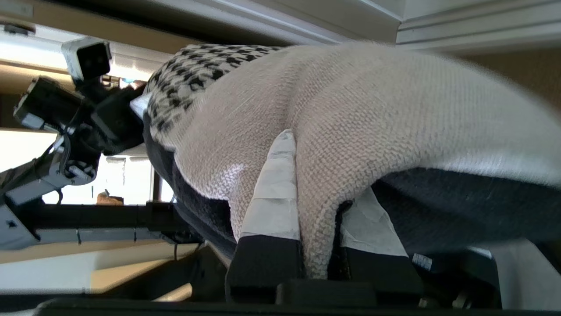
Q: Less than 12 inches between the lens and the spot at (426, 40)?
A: no
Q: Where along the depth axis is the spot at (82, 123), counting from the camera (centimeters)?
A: 41.1 centimeters
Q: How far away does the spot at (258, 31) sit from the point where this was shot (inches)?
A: 28.3 inches
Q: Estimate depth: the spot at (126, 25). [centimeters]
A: 59.0 centimeters
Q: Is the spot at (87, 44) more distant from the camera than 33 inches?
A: no
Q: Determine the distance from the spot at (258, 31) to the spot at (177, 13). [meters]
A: 0.194 meters
